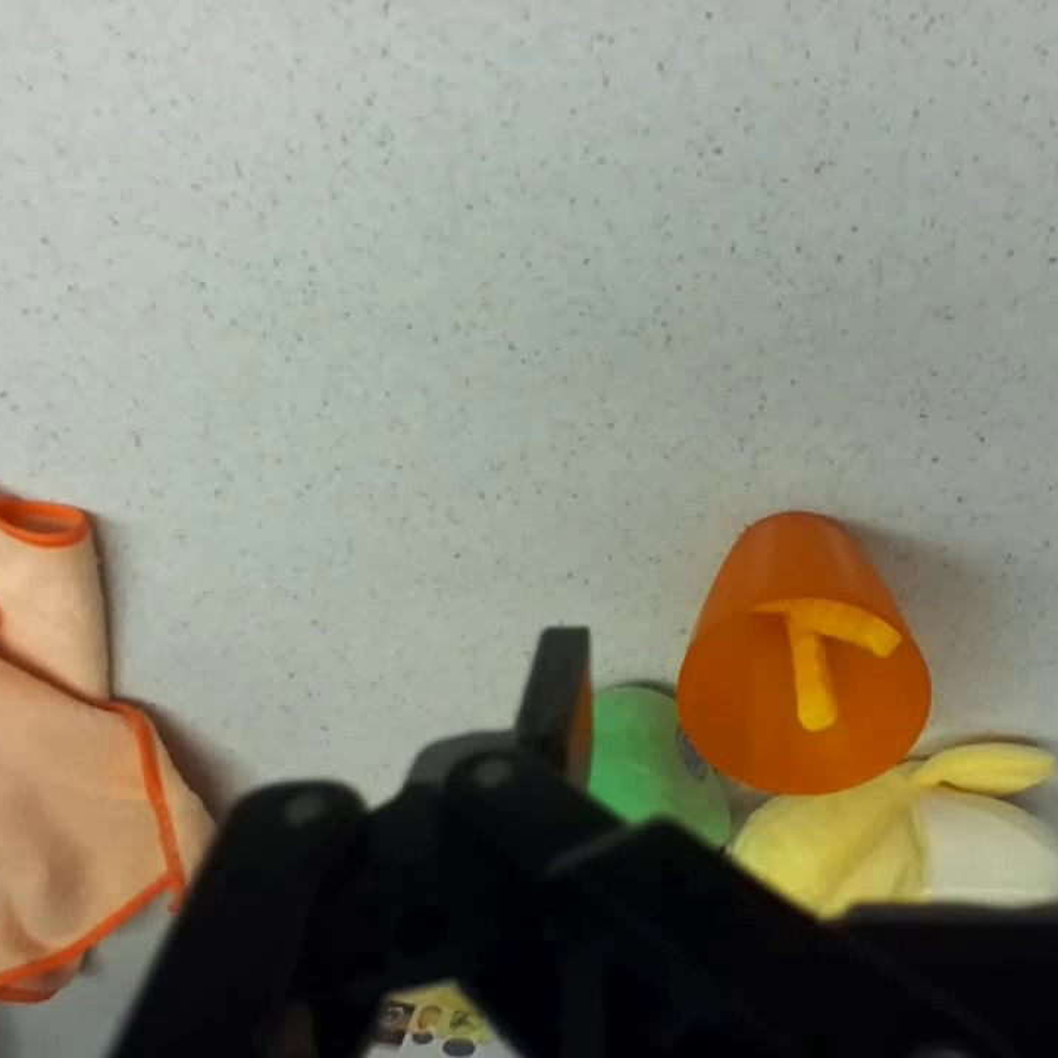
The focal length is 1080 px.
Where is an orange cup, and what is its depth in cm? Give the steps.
Position in the image: (795, 560)
Opposite edges: (680, 715), (898, 608)
Size in the image = √((898 - 680)² + (715 - 608)²) = 243 px
True size ≈ 7.7 cm
Distance from the camera = focal length × true size / size in the image = 1080 × 7.7 / 243 = 34.2 cm
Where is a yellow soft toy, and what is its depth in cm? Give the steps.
Position in the image: (913, 835)
Opposite edges: (736, 838), (1039, 822)
Size in the image = √((1039 - 736)² + (838 - 822)²) = 303 px
True size ≈ 11.7 cm
Distance from the camera = focal length × true size / size in the image = 1080 × 11.7 / 303 = 41.7 cm
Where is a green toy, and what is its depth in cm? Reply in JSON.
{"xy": [651, 776], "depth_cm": 39.1}
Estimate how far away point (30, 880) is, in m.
0.474
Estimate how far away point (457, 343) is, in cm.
37.2
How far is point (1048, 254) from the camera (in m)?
0.342
